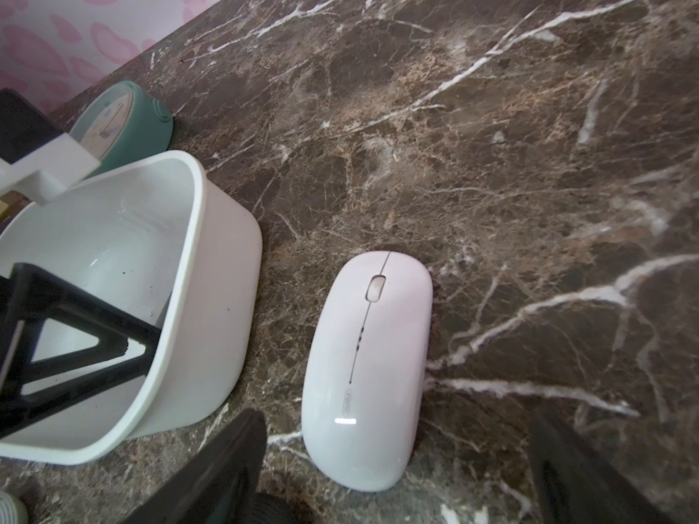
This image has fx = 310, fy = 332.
how do i move the hand so it points straight at the green alarm clock at pixel (123, 128), left/right and up/down
I need it in millimeters. Answer: left by 271 millimetres; up by 54 millimetres
If the end effector travels 30 millimetres straight along where it's pointed, does it stop short of the glossy white mouse at pixel (368, 352)? Answer: yes
Gripper pointing at the glossy white mouse at pixel (368, 352) with under 30 millimetres of offset from its axis? Answer: yes
What's the camera depth reading for the green alarm clock at pixel (123, 128)? I need it in millimeters. Answer: around 306 millimetres
